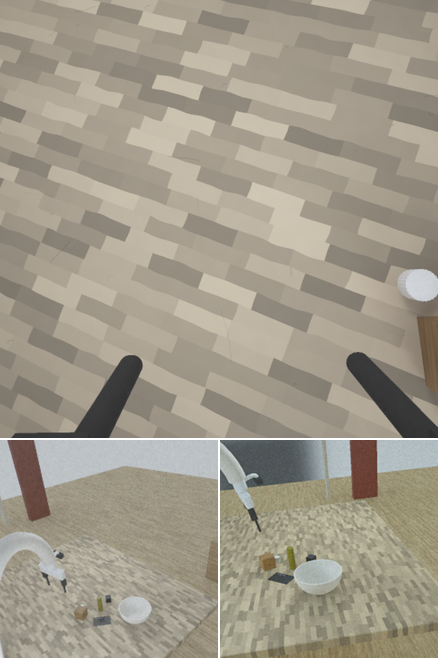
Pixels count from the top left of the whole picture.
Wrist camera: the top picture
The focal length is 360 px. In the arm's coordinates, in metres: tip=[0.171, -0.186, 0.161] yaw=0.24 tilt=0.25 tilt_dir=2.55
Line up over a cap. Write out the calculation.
Cap: pixel (418, 285)
Where the gripper would land: (260, 325)
Error right in the image ≈ 0.109 m
Error up in the image ≈ 0.031 m
Image right, in the arm's axes = (cos(yaw), sin(yaw)) = (cos(0.24), sin(0.24)) = (0.971, 0.238)
Image up, in the arm's axes = (-sin(yaw), cos(yaw)) = (-0.238, 0.971)
Move = error right × image right + error up × image up = 0.109 × (0.971, 0.238) + 0.031 × (-0.238, 0.971) = (0.098, 0.056) m
New position = tip + move = (0.171, -0.186) + (0.098, 0.056) = (0.269, -0.130) m
Length of the move = √(0.098² + 0.056²) = 0.113 m
Already lined up (within 0.02 m)? 0.113 ≥ 0.02, so no
